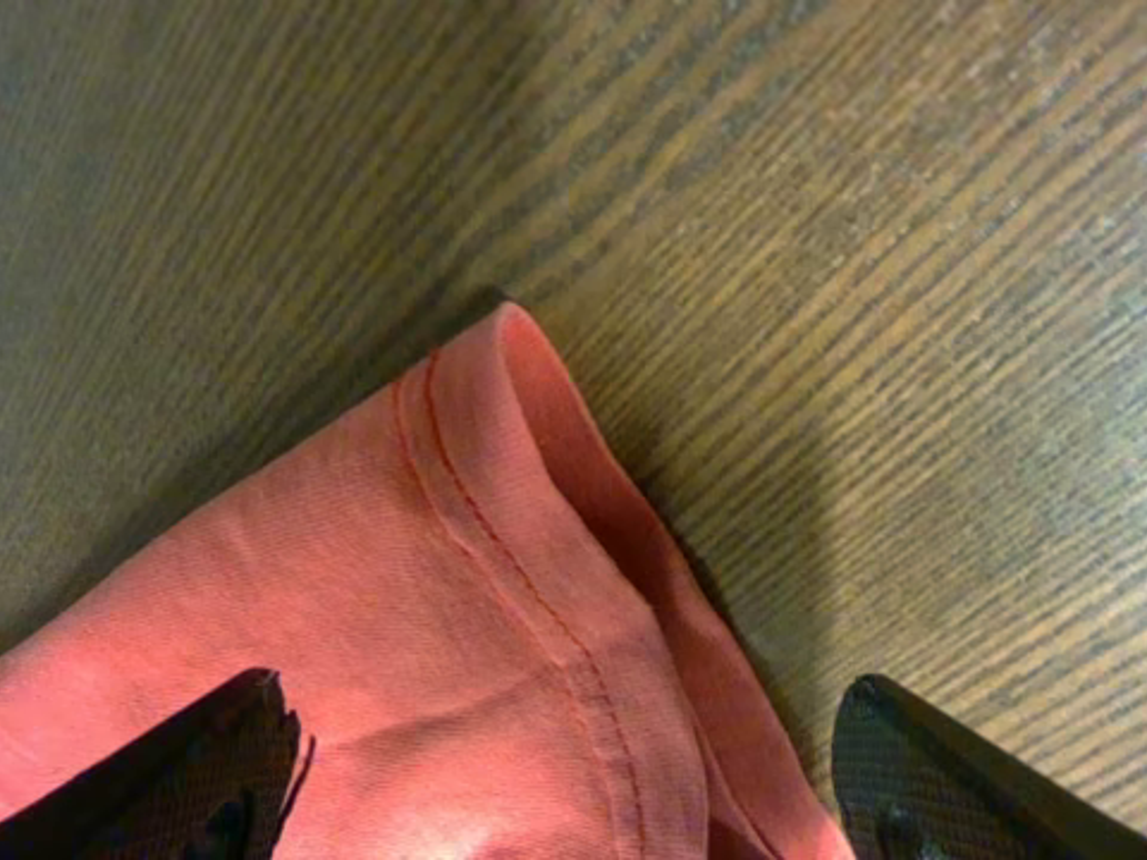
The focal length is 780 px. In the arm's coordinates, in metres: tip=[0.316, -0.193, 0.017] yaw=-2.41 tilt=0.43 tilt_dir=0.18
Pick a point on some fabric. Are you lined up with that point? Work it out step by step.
Fabric: pixel (438, 564)
Going straight down, the gripper lands at: (606, 648)
Offset right in the image ≈ -0.025 m
Offset up in the image ≈ 0.010 m
Image right, in the arm's axes = (cos(yaw), sin(yaw)) = (cos(-2.41), sin(-2.41)) = (-0.744, -0.668)
Image up, in the arm's axes = (-sin(yaw), cos(yaw)) = (0.668, -0.744)
Move = offset right * image right + offset up * image up = -0.025 * (-0.744, -0.668) + 0.010 * (0.668, -0.744) = (0.025, 0.009) m
New position = tip + move = (0.316, -0.193) + (0.025, 0.009) = (0.341, -0.184) m
Distance to move = sqrt(0.025^2 + 0.009^2) = 0.027 m
Lined up (within 0.02 m)? 0.027 >= 0.02, so no
